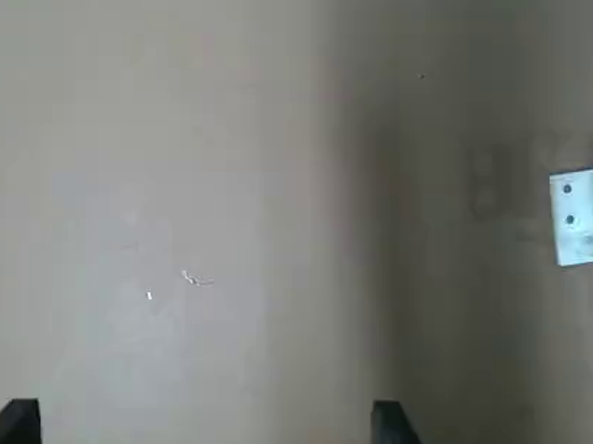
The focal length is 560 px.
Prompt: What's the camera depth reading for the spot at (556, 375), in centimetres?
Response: 65.9

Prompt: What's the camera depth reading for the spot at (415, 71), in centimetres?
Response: 60.8

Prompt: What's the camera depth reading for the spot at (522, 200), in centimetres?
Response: 63.2

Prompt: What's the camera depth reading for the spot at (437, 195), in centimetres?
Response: 62.5

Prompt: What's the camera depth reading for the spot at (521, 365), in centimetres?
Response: 65.5

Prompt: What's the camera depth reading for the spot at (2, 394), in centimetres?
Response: 61.7

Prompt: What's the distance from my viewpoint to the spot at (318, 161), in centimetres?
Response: 61.2

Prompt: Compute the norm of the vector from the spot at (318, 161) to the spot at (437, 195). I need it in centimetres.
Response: 13.4

